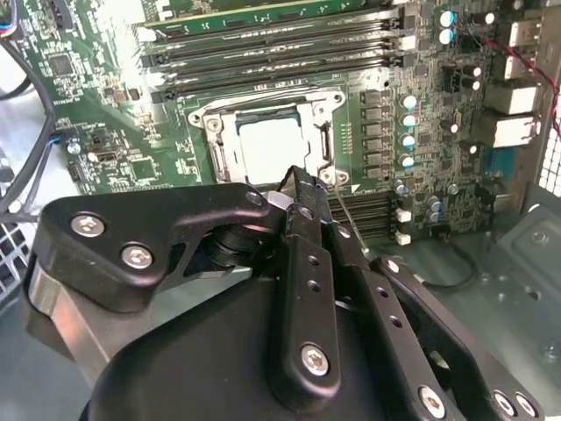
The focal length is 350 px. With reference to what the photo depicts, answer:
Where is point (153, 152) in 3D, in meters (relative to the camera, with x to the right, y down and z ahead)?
(-0.086, -0.039, 0.240)

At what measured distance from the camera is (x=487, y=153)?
24.3 centimetres

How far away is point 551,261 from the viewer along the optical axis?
0.615 feet

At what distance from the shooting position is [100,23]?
20.3 cm

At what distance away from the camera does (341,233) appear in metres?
0.123

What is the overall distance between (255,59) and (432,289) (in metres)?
0.187

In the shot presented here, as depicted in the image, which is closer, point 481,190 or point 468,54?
point 468,54

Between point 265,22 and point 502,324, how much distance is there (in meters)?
0.221

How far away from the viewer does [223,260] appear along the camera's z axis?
107 millimetres

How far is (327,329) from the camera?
0.071 m

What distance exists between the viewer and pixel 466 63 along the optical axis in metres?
0.215

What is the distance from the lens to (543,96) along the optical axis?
200 mm

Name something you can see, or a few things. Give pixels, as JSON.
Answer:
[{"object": "thin pale rod", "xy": [351, 222]}]

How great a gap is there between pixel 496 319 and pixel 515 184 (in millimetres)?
93

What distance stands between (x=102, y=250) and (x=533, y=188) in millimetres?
251

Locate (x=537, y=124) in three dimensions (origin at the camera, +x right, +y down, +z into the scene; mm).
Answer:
(155, -50, 206)

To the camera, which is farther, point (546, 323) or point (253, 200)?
point (546, 323)

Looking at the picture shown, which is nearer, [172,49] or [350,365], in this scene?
[350,365]
